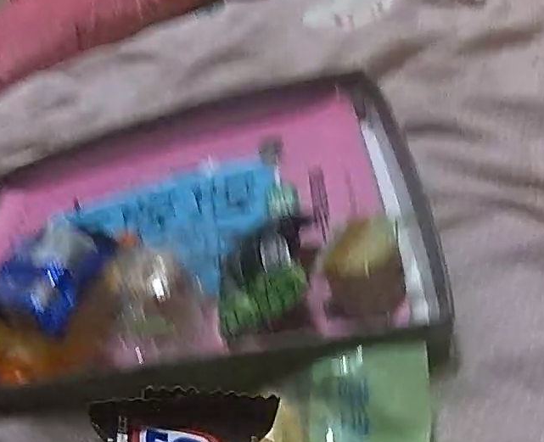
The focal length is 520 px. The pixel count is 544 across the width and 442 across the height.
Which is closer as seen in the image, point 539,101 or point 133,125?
point 539,101

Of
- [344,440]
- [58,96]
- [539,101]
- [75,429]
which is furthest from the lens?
[58,96]

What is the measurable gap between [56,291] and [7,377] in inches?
2.05

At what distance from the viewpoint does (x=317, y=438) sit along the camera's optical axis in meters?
0.17

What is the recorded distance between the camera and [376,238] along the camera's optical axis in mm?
220

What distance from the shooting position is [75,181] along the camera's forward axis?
390mm

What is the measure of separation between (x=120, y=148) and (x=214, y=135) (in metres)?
0.07

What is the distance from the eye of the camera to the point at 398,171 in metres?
0.28

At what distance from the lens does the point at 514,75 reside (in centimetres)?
31.4

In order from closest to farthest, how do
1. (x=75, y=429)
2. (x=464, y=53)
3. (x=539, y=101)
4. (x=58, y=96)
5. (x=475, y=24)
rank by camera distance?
(x=75, y=429)
(x=539, y=101)
(x=464, y=53)
(x=475, y=24)
(x=58, y=96)

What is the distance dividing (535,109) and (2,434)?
348mm

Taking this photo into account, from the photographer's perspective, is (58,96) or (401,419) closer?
(401,419)

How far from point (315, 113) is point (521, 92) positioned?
0.14 m

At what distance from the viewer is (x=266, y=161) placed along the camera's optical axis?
0.33 meters

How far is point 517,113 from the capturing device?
0.29 metres

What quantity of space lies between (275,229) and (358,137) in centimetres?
12.0

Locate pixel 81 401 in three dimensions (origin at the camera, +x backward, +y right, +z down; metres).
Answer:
(-0.208, -0.084, 0.078)

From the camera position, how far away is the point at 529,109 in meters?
0.29

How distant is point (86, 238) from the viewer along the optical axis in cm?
24.3

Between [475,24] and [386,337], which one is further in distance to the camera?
[475,24]

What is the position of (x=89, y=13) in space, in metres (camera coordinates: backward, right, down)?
(-0.697, -0.242, -0.322)

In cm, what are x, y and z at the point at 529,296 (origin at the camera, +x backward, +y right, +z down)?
(-21.3, 11.6, 2.5)

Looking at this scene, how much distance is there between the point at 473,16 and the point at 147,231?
1.144 ft
